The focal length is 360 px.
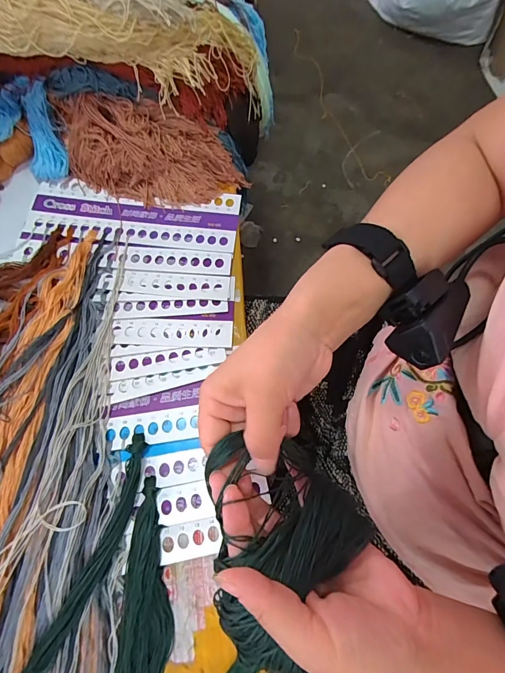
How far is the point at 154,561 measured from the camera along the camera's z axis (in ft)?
0.975

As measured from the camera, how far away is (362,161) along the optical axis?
1186 millimetres

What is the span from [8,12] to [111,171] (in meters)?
0.144

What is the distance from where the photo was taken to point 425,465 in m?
0.296

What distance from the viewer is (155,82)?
363mm

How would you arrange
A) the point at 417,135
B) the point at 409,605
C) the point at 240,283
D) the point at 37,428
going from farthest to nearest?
the point at 417,135 > the point at 240,283 > the point at 37,428 > the point at 409,605

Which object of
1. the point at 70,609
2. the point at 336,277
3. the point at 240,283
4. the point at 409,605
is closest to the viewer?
the point at 409,605

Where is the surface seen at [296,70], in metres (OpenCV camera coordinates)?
(0.136, -0.850, 1.170)

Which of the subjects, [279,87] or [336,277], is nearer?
[336,277]

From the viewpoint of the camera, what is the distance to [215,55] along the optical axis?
0.370 m

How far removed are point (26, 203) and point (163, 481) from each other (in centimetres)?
34.9

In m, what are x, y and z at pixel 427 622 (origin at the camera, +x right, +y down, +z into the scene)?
(0.087, 0.144, 0.186)

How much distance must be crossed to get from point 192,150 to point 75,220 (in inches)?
6.08

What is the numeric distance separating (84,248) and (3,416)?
186 millimetres

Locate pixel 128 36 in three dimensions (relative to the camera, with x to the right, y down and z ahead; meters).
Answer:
(-0.113, -0.271, 0.322)

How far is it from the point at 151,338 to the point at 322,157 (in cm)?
104.2

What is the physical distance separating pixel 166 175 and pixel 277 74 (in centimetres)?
102.3

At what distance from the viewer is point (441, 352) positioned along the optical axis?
232 millimetres

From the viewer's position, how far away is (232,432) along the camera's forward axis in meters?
0.231

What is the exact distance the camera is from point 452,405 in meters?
0.286

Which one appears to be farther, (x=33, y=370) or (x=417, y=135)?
(x=417, y=135)

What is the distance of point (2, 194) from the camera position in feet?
1.337

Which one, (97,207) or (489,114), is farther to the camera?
(97,207)
